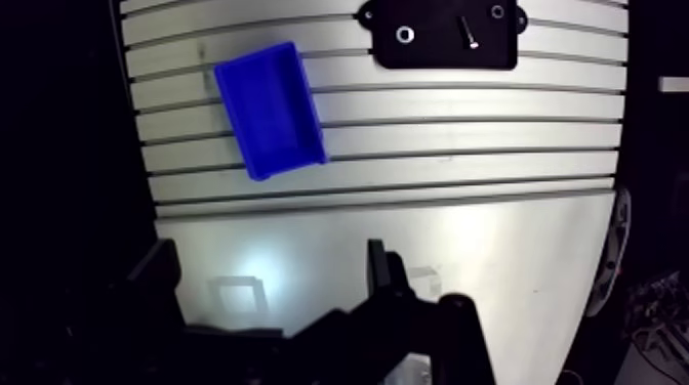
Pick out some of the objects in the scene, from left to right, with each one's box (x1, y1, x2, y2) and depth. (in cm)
blue plastic bin: [214, 42, 327, 180], 52.0 cm
metal bolt: [396, 26, 415, 44], 48.7 cm

